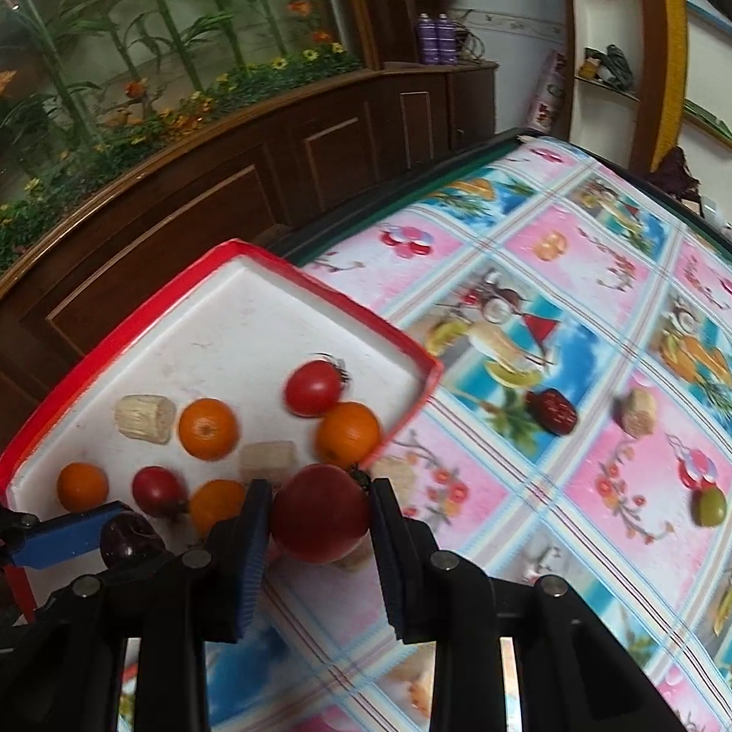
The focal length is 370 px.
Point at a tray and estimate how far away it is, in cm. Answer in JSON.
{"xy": [239, 319], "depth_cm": 26.2}
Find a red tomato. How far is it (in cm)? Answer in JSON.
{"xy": [313, 390], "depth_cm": 19.7}
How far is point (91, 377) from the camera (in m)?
0.24
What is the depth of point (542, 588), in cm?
6.2
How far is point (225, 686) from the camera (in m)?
0.15
